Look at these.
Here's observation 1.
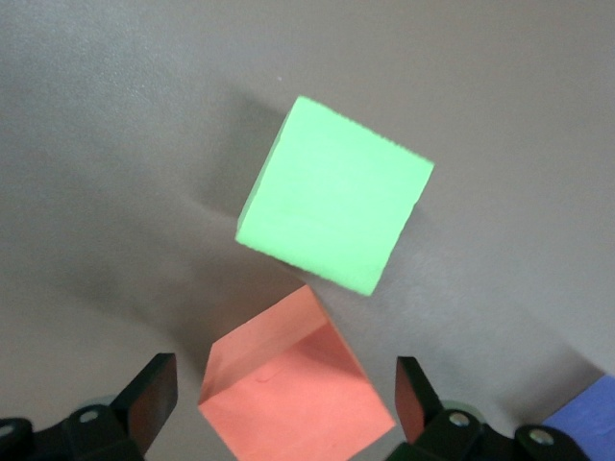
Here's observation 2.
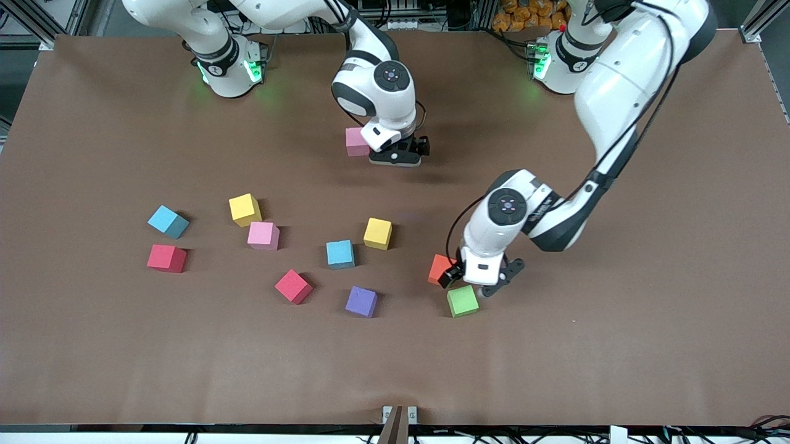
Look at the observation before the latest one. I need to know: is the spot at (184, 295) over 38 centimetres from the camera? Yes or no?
no
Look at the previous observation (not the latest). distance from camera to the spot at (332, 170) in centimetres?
That's 14.3 centimetres.
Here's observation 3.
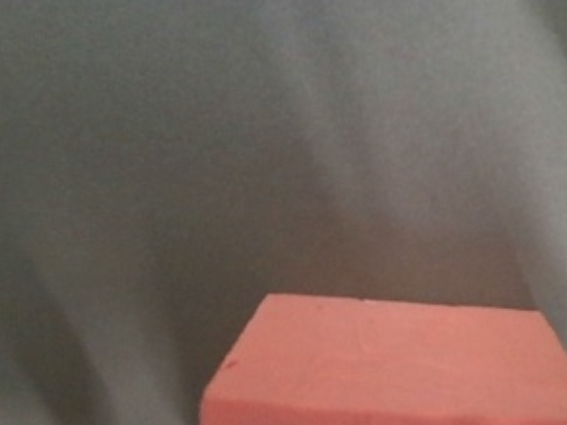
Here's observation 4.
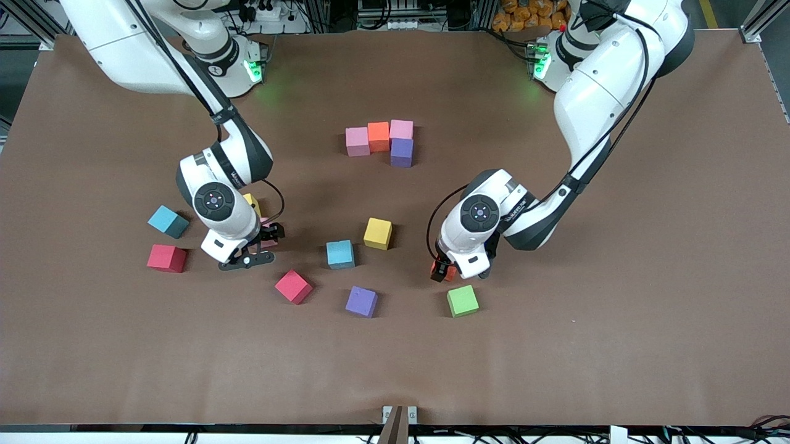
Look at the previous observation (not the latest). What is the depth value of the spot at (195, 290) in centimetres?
17.2 centimetres.
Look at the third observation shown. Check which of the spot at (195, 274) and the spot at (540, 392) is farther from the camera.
The spot at (195, 274) is the more distant one.
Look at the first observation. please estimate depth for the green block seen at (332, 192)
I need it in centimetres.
Maybe 14.4 centimetres.
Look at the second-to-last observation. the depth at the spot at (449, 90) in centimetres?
The spot at (449, 90) sits about 15.8 centimetres away.
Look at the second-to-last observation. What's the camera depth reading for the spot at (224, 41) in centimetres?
Roughly 16.3 centimetres from the viewpoint.
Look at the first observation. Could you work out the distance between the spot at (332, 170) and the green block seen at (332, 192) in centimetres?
I get 0.8 centimetres.
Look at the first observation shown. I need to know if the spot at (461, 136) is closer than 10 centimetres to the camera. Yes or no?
no
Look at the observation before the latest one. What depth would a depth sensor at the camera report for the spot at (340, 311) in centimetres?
Maybe 15.9 centimetres.
